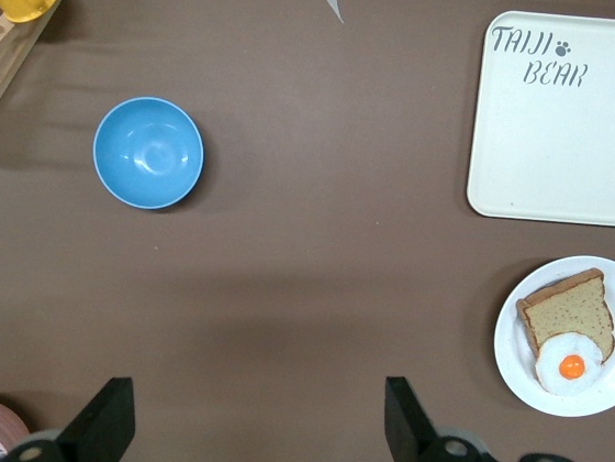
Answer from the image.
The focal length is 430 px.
Q: How far does the fried egg at (x=568, y=365) lie from the point of view of this shot?
A: 55.7 cm.
Q: How far does the blue bowl at (x=148, y=149) lie from the point of view of this shot?
A: 56.3 cm.
Q: For my lab report, what is the width of the blue bowl at (x=148, y=149)?
A: 13.3 cm.
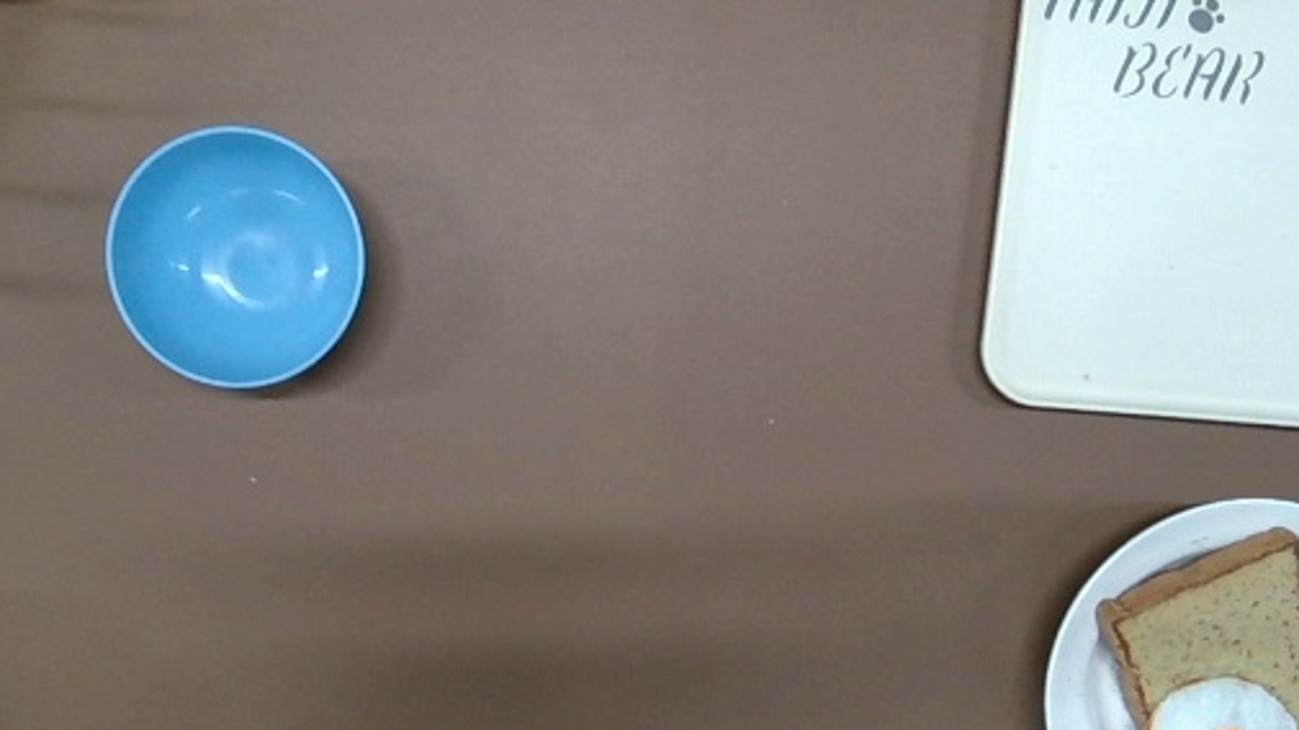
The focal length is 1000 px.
Q: How far does the blue bowl at (x=235, y=240) lie from the point of view of this shot?
A: 56.2 cm.
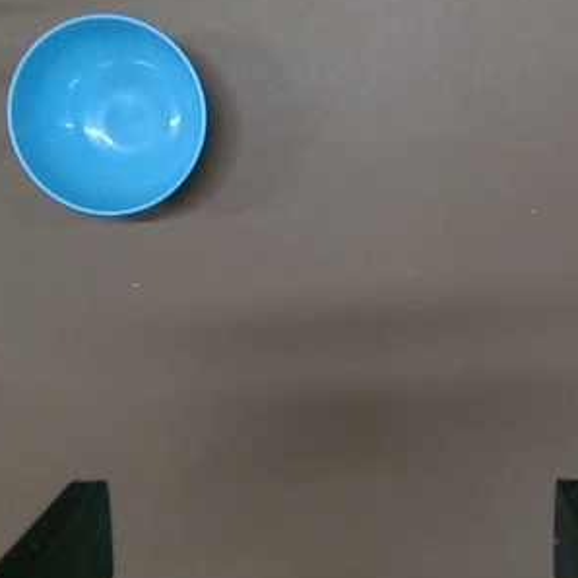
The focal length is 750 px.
Q: How far does the blue bowl at (x=107, y=115) lie from the point of view of this shot?
A: 55.3 cm.
